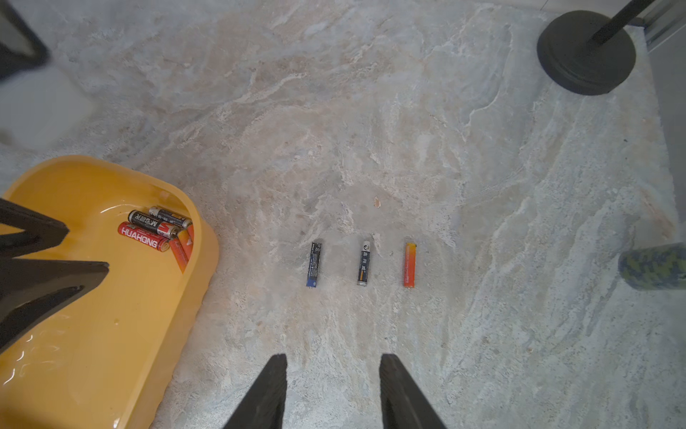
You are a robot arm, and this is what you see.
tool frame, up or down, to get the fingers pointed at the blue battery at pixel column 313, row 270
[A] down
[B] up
A
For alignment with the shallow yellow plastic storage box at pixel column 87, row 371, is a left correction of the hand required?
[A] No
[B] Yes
B
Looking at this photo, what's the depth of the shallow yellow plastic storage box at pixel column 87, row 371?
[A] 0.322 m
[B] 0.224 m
B
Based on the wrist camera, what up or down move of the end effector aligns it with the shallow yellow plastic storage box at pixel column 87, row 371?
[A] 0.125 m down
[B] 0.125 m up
A
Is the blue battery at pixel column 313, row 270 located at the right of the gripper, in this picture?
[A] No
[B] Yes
A
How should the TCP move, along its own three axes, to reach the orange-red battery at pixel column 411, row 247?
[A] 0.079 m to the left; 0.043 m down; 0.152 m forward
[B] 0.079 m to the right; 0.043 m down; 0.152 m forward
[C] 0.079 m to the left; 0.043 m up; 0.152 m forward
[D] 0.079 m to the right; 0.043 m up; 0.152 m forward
B
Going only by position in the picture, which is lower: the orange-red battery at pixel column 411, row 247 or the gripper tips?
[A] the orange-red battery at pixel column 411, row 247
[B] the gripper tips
B
